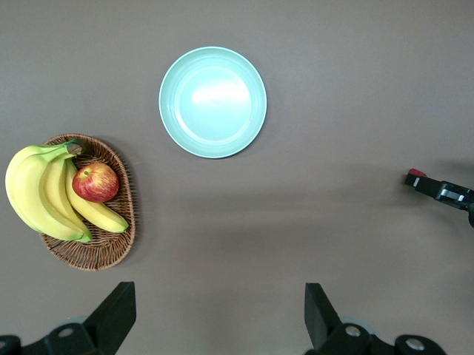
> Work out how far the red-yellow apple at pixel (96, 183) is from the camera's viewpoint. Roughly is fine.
Around 52 centimetres
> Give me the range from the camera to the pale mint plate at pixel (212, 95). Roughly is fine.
Around 54 centimetres
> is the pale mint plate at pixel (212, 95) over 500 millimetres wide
No
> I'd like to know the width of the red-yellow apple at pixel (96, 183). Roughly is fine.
Around 8 centimetres
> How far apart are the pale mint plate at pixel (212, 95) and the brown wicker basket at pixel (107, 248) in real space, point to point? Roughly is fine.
Around 38 centimetres
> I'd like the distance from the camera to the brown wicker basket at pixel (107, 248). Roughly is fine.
Around 60 centimetres
